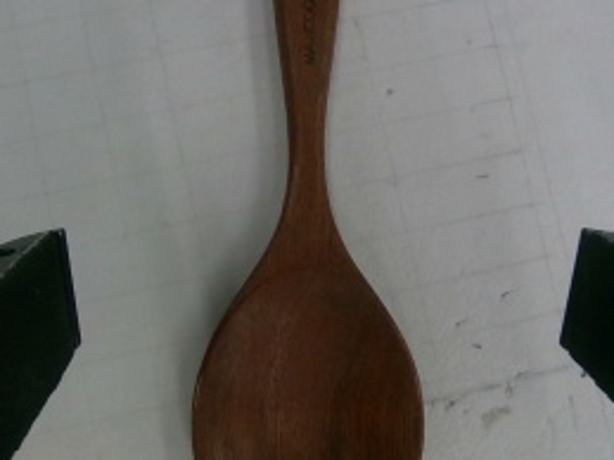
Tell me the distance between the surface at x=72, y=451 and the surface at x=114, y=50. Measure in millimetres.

Straight line: 135 mm.

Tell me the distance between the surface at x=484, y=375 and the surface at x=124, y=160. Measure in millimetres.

Straight line: 144 mm.

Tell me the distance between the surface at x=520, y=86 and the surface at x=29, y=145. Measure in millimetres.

Straight line: 172 mm.

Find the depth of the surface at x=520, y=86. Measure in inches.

Looks like 7.5 in.

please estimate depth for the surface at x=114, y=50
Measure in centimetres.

17.0 cm.

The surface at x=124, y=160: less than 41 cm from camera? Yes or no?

Yes.

